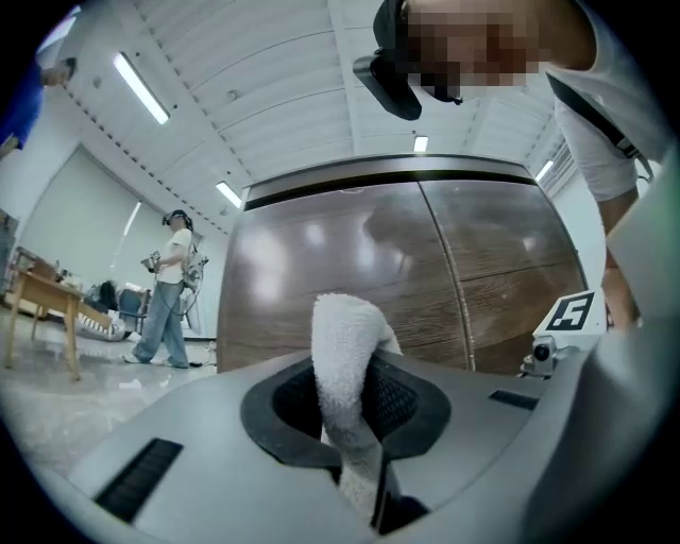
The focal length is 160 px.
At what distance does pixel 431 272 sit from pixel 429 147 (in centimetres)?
324.1

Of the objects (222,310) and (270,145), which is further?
(270,145)

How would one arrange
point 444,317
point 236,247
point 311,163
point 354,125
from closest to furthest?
point 444,317
point 236,247
point 354,125
point 311,163

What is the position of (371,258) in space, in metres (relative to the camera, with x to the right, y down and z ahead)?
(0.047, -0.014, 0.241)

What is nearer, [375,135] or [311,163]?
[375,135]

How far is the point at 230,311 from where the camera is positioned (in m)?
0.248

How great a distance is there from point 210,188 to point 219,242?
1919 mm

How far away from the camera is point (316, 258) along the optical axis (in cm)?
25.6

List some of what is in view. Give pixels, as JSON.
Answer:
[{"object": "wooden table", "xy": [46, 296]}, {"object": "person", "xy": [169, 286]}]

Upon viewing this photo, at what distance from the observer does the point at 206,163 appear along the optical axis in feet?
6.898

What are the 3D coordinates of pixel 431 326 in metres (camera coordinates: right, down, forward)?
(0.124, 0.080, 0.194)

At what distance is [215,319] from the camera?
3690mm

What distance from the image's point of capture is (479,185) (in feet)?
0.850

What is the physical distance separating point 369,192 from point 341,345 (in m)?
0.287

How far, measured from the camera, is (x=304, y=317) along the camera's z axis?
228mm

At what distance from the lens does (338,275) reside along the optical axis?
0.241m

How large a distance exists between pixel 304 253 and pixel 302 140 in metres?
2.779

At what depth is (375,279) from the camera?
229 millimetres
